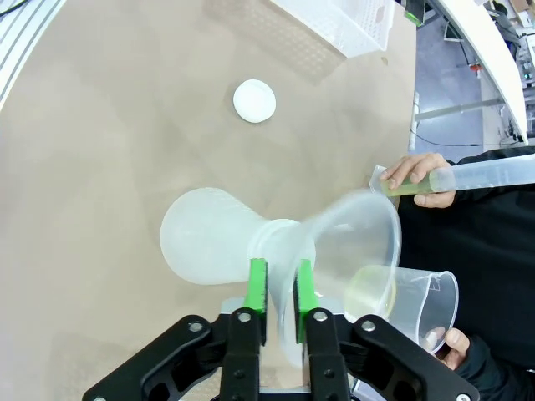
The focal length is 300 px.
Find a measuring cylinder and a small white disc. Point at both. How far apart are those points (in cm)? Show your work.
Measuring cylinder: pixel (468, 177), depth ≈ 31.7 cm
Small white disc: pixel (255, 100), depth ≈ 36.0 cm
Gap across the image ≈ 28.0 cm
Depth gap = 36.0 − 31.7 = 4.3 cm
Distance = √(gap across the image² + depth gap²) = √(28.0² + 4.3²) = 28.3 cm
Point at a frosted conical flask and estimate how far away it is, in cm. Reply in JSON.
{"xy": [205, 246], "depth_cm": 33.0}
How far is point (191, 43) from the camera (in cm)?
32.5
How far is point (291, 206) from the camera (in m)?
0.389
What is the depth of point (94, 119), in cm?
27.1
